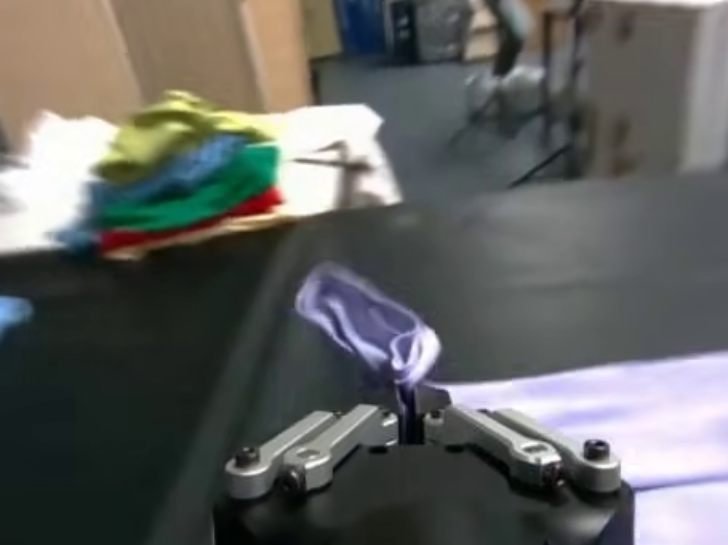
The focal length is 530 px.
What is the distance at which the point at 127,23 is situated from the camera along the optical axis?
6.352 ft

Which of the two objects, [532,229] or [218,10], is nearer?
[532,229]

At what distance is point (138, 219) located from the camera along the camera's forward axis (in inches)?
24.29

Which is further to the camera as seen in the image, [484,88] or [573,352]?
[484,88]

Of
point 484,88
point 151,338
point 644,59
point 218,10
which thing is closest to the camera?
point 151,338

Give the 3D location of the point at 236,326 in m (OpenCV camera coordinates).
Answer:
(-0.109, 0.046, 0.454)

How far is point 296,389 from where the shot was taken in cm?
37.4

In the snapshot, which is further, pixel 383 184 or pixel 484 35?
pixel 484 35

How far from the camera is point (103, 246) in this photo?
2.059 feet

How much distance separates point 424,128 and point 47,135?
3098mm

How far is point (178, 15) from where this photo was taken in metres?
1.899

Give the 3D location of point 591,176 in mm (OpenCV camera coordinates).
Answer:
(837, -352, 1894)

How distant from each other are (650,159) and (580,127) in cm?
64.7

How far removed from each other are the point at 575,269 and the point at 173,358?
0.343 metres

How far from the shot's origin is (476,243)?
507mm

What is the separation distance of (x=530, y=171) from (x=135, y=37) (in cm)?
179.5

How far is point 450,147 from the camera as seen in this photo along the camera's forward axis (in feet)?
10.710

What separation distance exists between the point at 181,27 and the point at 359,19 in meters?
6.192

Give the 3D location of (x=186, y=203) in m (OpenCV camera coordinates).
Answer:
(-0.207, -0.080, 0.622)

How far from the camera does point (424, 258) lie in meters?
0.503

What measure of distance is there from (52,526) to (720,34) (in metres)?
1.416

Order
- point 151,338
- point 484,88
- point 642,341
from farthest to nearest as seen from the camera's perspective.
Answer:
point 484,88
point 151,338
point 642,341

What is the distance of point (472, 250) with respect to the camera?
49.9 centimetres
